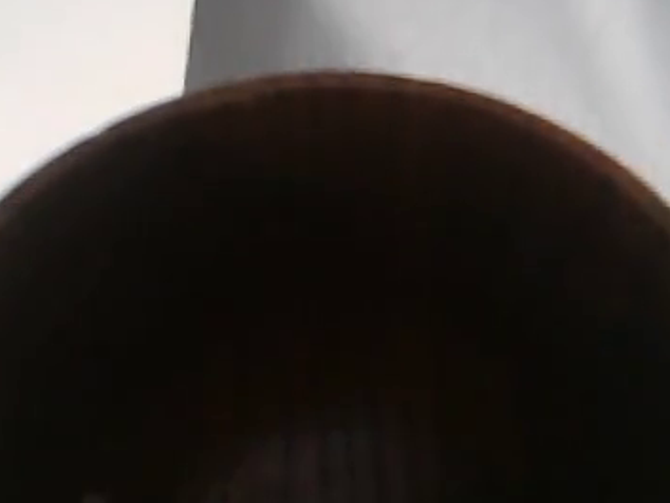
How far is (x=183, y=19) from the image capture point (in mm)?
428

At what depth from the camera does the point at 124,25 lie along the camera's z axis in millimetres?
390

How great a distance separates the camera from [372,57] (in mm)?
618

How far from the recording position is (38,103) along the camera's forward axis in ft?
1.144

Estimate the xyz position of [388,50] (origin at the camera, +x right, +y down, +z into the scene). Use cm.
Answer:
(3.5, -13.1, 61.8)

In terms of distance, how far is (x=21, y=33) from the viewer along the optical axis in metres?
0.337

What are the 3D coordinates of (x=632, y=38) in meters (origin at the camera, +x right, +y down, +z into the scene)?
(0.176, -0.125, 0.565)

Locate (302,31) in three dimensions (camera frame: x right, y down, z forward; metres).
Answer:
(-0.020, -0.133, 0.573)

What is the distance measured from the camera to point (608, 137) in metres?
0.570

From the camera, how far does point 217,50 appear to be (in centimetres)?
47.1

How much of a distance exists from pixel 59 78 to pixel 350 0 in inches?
11.66

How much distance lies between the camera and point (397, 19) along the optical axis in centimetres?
61.5

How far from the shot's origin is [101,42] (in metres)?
0.377
